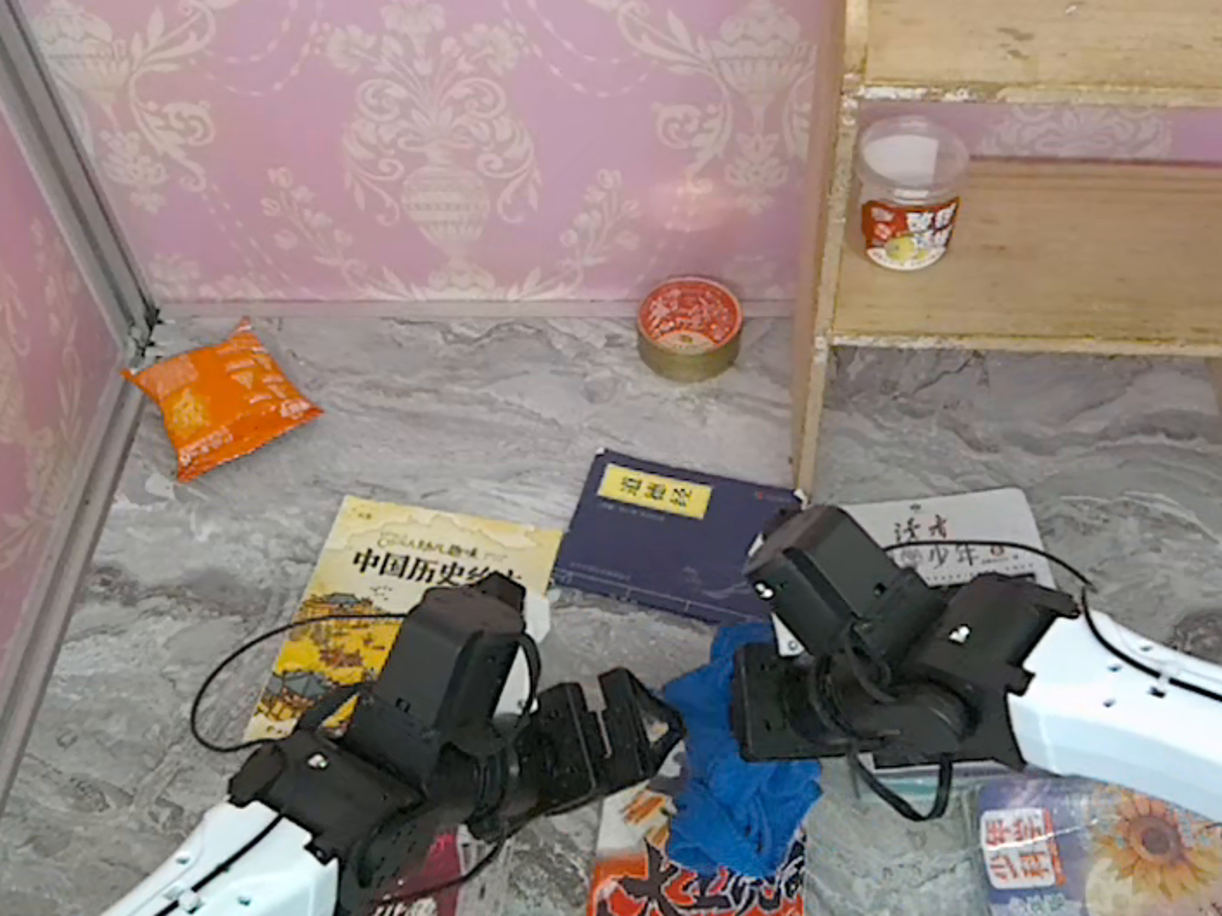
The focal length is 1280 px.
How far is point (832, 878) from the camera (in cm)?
88.2
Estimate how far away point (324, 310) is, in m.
1.260
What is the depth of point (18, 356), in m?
1.080
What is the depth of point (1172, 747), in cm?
52.9
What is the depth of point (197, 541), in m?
1.073
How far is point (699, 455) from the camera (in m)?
1.123
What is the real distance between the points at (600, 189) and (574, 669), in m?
0.444
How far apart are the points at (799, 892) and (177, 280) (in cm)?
83.6
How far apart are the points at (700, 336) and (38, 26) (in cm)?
60.5
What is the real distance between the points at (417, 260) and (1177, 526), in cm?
72.8
